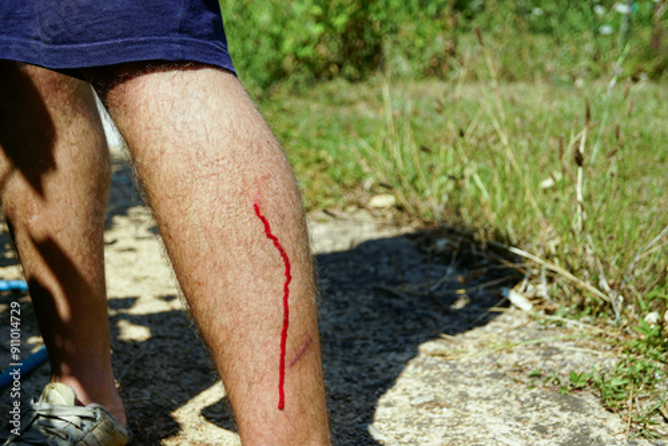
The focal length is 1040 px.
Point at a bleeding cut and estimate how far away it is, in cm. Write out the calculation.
Position in the image: (285, 306)
Edge pixels: (255, 202), (282, 407)
Size in pixels = sqrt((282 - 255)**2 + (407 - 202)**2) = 207 px
Physical size ~ 16.5 cm
Distance from the camera = focal length * physical size / size in pixels = 1040 * 16.5 / 207 = 82.9 cm
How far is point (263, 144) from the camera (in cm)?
85.7
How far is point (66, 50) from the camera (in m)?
0.859
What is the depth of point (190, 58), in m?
0.841
